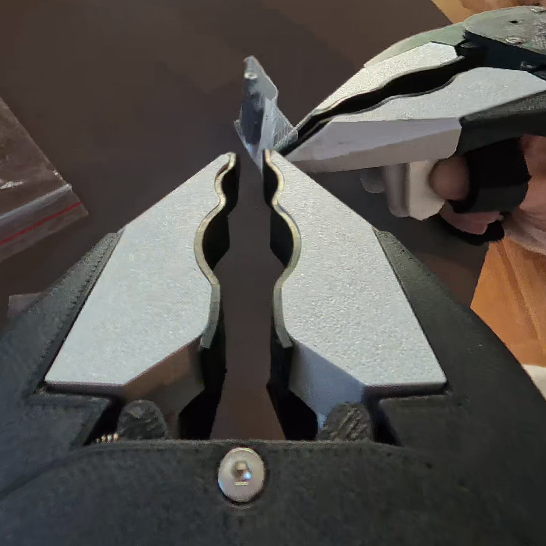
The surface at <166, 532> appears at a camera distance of 2.1 in.
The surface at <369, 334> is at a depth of 3.0 in.
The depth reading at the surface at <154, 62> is 6.6 in.
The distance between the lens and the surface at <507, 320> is 79.4 in.
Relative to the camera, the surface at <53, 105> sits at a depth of 5.6 in.
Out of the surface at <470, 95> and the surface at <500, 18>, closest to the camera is the surface at <470, 95>.
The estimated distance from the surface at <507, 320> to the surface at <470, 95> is 84.3 in.
